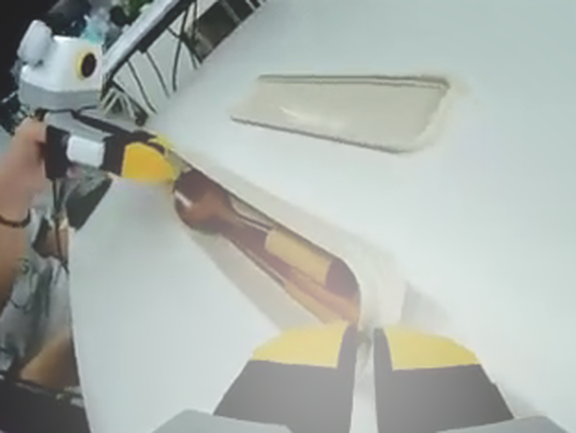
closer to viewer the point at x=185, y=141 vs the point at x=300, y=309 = point at x=300, y=309
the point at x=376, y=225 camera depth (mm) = 187
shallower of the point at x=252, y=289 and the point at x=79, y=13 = point at x=252, y=289
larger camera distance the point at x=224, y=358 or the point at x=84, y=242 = point at x=84, y=242
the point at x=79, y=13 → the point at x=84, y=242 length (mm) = 3805
